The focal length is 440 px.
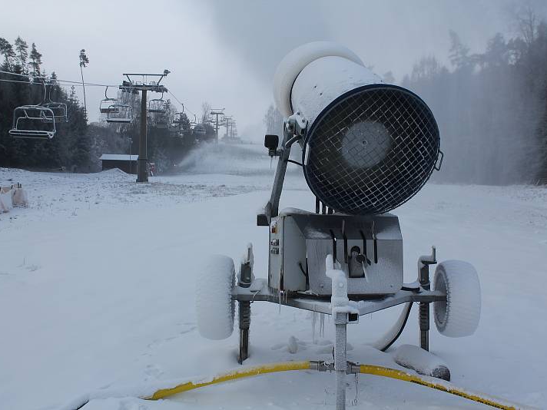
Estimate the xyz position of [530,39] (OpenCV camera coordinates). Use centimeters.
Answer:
(2289, -1475, 3861)

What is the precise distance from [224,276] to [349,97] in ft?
4.59

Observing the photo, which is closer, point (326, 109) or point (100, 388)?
point (326, 109)

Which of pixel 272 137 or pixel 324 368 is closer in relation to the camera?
pixel 324 368

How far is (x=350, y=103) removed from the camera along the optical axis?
251cm

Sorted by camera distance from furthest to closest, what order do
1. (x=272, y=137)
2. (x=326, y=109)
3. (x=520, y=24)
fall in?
(x=520, y=24) > (x=272, y=137) > (x=326, y=109)

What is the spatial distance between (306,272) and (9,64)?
78749 millimetres

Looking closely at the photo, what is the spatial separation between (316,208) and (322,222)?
441 mm

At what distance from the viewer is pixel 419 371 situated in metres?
2.98

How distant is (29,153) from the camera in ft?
172

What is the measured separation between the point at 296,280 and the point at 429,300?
975mm

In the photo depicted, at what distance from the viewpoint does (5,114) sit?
53.1 m

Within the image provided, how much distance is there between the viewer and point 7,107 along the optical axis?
5376 cm

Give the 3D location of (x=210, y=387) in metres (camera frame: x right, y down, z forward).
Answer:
(-0.40, 1.18, 2.86)

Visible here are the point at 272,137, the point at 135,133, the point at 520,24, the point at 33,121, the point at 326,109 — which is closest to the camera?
the point at 326,109

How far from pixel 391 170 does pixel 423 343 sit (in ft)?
4.87

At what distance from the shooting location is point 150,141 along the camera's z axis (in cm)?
7061

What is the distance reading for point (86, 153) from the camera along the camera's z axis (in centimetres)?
6354

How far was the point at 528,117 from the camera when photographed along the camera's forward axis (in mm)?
38558

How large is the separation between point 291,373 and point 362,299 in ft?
2.68

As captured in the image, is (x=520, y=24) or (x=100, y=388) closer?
(x=100, y=388)

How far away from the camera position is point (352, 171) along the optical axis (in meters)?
2.60

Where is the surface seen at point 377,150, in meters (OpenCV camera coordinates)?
(0.62, -0.33, 2.61)
